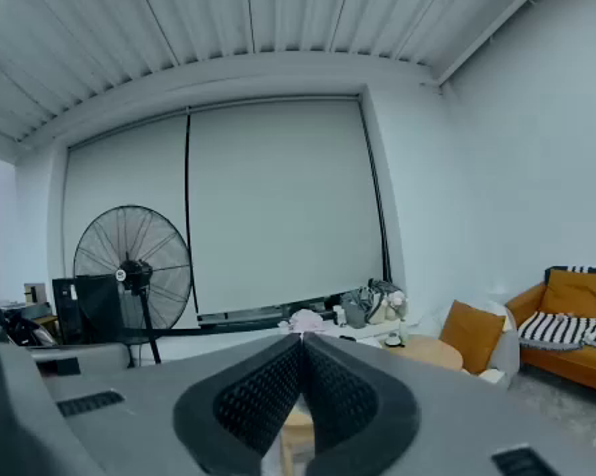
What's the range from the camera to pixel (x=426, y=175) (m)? About 1.453 m
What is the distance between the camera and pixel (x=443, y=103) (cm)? About 155.0 cm
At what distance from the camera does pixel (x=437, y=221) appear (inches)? About 56.1 in
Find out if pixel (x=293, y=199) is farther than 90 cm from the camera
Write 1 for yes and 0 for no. 1
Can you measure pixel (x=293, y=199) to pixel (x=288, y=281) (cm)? About 63.0 cm
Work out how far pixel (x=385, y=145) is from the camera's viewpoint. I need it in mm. About 1449 mm
